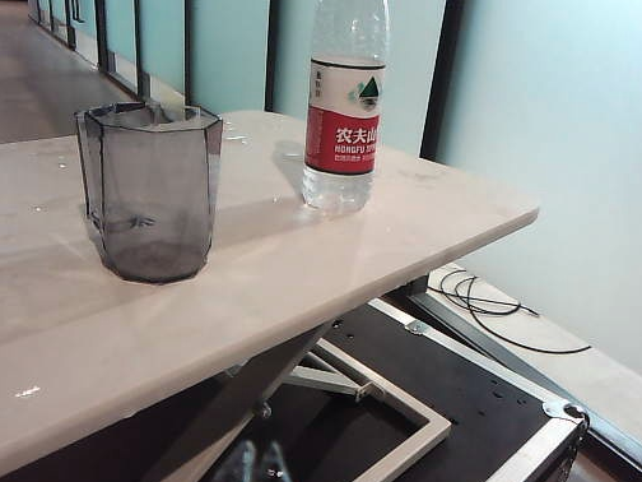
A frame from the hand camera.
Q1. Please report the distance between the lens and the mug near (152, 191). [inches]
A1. 13.5 inches

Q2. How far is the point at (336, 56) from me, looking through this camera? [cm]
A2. 46.2 centimetres

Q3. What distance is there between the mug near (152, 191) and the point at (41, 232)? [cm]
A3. 13.6 centimetres

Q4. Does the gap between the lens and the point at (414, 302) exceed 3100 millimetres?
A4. no

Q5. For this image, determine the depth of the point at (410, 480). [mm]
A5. 657 millimetres

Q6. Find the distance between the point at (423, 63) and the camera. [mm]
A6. 1575 millimetres

